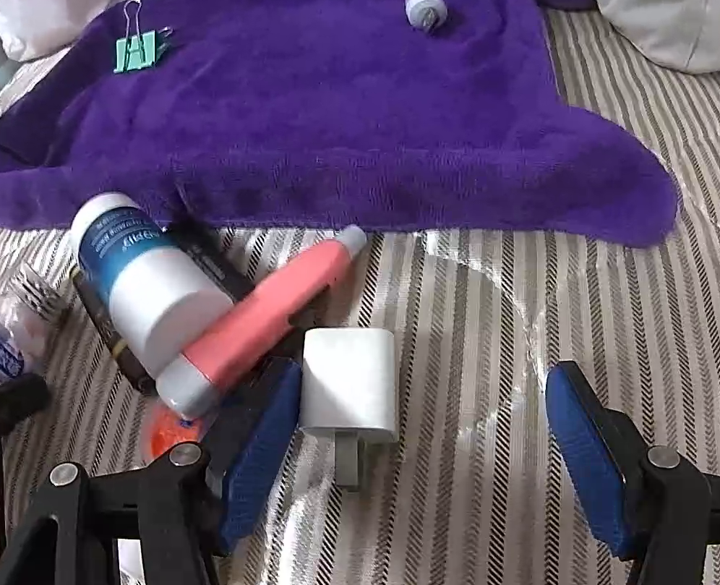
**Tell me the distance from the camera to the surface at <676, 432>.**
roughly 11.1 cm

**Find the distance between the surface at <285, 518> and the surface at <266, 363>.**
roughly 5.0 cm

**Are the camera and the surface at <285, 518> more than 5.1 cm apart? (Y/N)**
Y

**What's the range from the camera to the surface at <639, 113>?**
roughly 17.9 cm

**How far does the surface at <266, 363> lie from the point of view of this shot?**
roughly 14.1 cm

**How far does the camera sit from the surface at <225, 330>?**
roughly 12.8 cm

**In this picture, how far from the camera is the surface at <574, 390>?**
roughly 9.4 cm

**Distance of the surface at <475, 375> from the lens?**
roughly 13.5 cm

